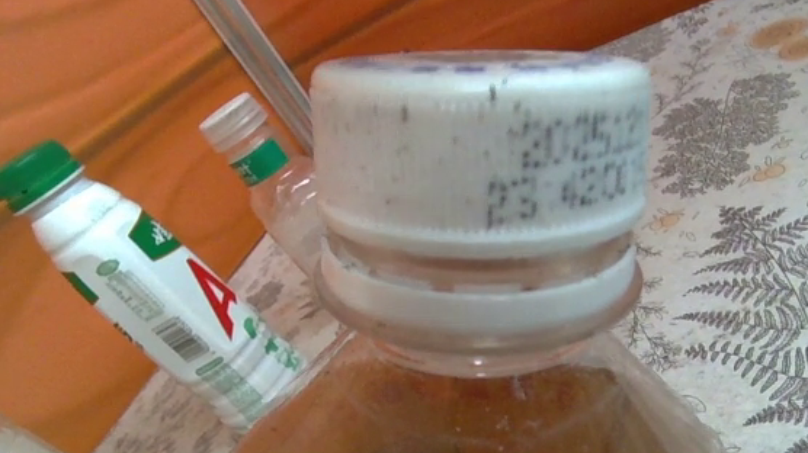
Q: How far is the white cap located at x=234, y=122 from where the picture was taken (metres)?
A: 0.352 metres
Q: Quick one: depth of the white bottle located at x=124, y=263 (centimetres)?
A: 29.6 centimetres
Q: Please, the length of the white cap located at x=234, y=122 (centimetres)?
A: 4.0 centimetres
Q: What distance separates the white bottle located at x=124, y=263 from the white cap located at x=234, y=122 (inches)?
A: 4.5 inches
